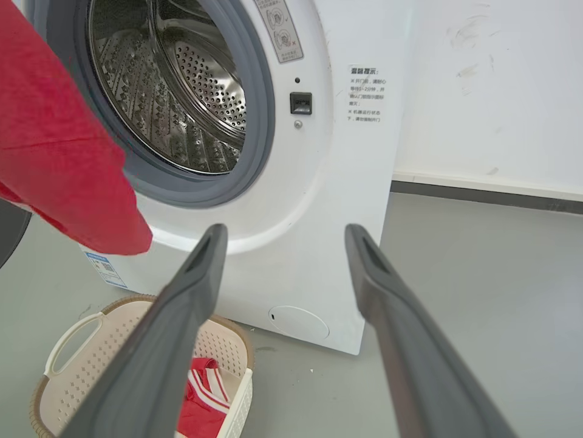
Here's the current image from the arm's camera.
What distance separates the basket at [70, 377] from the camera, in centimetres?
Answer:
45.9 centimetres
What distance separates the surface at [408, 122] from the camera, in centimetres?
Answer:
85.6 centimetres
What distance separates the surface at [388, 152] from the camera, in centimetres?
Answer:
29.3 centimetres
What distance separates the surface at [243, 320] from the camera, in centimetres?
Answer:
60.7 centimetres
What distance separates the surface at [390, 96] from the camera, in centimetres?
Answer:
25.9 centimetres
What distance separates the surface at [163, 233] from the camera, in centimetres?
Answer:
52.0 centimetres
